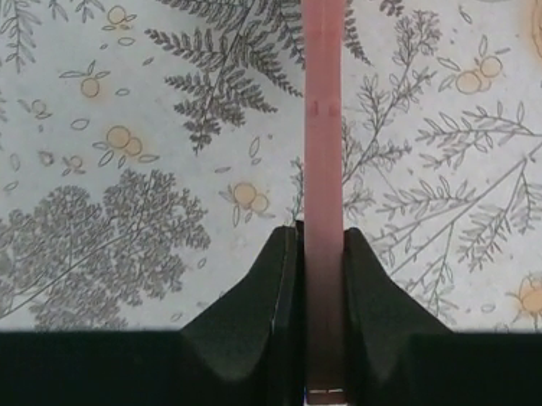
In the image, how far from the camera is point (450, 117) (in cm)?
24.2

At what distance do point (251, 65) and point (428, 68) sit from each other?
71 millimetres

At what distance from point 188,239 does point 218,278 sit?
0.075ft

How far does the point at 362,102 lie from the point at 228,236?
86 millimetres

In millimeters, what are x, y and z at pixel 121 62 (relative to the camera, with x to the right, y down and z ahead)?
(-62, -59, 263)

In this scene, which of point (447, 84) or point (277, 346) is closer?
point (277, 346)

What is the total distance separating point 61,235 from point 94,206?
0.02 m

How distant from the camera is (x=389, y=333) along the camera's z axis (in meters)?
0.08

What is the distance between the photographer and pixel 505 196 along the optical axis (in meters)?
0.25

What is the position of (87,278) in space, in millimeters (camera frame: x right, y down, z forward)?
(-86, 35, 308)

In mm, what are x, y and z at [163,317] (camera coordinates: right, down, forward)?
(-50, 54, 307)

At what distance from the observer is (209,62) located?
255mm

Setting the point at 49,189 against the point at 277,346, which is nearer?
the point at 277,346

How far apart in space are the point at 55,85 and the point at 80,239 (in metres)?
0.07

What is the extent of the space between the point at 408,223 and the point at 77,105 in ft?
0.50

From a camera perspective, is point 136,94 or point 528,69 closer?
point 528,69

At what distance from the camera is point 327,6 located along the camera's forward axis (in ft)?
0.38

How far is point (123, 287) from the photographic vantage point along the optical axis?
305 mm

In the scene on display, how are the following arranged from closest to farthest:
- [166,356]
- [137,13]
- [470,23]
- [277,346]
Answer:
[166,356] < [277,346] < [470,23] < [137,13]

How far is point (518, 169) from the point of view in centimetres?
24.4

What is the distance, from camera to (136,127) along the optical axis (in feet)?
0.89

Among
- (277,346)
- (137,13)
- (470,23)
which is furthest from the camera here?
(137,13)

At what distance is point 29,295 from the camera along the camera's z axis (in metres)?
0.32
